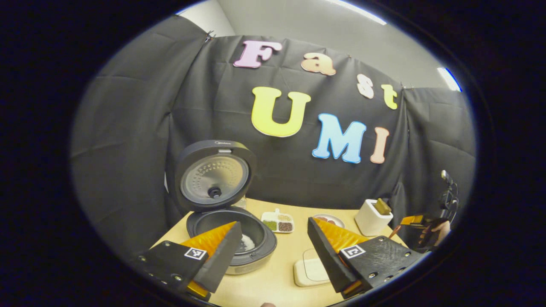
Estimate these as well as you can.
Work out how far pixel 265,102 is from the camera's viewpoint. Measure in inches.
31.2 inches

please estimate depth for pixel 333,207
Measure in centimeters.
90.7 centimeters

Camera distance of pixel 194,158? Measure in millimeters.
290 millimeters

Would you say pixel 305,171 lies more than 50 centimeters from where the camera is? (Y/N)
Y

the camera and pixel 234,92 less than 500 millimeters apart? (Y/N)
N

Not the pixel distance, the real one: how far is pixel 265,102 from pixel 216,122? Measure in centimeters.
34.6 centimeters

